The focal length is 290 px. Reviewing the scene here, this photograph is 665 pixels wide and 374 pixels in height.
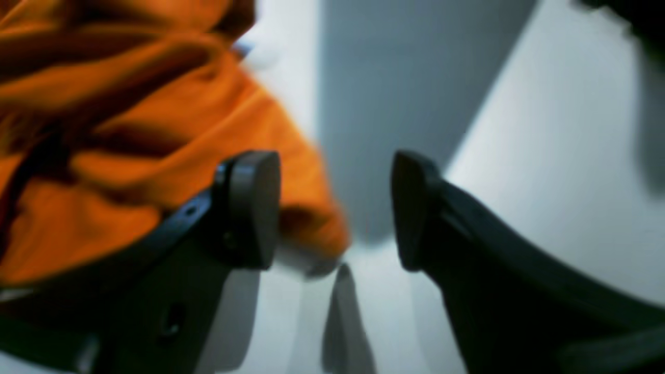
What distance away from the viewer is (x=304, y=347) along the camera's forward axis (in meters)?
0.145

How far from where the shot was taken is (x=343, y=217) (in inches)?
6.64

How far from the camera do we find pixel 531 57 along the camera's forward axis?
21.5cm

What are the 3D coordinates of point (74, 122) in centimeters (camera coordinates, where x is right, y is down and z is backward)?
(-12.8, -3.2, -13.9)

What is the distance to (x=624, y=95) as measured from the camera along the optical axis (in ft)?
0.678

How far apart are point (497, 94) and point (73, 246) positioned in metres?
0.272

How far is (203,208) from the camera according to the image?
0.076 metres

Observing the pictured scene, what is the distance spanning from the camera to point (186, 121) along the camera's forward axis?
0.128 metres

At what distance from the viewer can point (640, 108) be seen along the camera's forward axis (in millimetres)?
203

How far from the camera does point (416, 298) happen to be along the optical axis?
154 millimetres

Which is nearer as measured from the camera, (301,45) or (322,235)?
(322,235)

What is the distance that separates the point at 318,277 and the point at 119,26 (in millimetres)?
157

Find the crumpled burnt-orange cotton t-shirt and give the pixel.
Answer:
(130, 120)

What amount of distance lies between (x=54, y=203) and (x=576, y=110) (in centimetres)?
33.0

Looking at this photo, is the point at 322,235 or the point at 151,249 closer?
the point at 151,249

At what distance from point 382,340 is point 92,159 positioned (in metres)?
0.170

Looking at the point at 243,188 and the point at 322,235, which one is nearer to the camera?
the point at 243,188

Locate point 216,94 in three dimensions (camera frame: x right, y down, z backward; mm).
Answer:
(-57, -45, -138)
